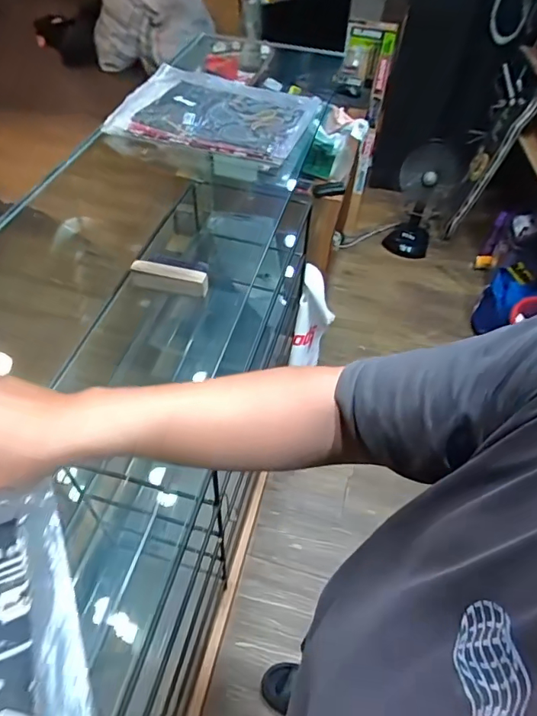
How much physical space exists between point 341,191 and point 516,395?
4.724 feet

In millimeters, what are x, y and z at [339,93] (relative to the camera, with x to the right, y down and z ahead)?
(309, -1145, 2076)

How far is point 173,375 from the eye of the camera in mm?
1855

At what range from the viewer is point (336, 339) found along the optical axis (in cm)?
228.4

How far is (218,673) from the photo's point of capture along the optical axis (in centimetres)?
138.7

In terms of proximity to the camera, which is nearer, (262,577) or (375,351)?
(262,577)

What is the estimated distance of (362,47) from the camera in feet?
6.78

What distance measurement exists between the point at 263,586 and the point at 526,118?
233.3 centimetres

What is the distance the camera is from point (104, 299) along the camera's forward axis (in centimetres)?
242.5

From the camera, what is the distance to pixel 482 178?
2548mm

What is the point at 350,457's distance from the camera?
0.48 meters

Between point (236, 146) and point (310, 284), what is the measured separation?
75.6 cm

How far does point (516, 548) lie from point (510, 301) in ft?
7.00

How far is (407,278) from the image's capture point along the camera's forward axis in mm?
2613

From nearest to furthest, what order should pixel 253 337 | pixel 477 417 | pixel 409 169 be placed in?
pixel 477 417 → pixel 253 337 → pixel 409 169

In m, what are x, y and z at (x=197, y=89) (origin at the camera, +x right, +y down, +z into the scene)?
(-0.146, -0.554, 0.991)

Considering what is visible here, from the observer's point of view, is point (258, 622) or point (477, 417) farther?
point (258, 622)

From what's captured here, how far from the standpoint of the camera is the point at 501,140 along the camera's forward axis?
7.852ft

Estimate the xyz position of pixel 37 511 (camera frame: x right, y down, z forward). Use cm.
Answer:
(-20.0, 13.3, 41.6)

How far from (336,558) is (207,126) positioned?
139.1 centimetres

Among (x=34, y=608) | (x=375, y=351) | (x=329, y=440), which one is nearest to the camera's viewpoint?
(x=34, y=608)

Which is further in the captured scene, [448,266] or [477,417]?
[448,266]

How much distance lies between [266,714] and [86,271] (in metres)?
1.97
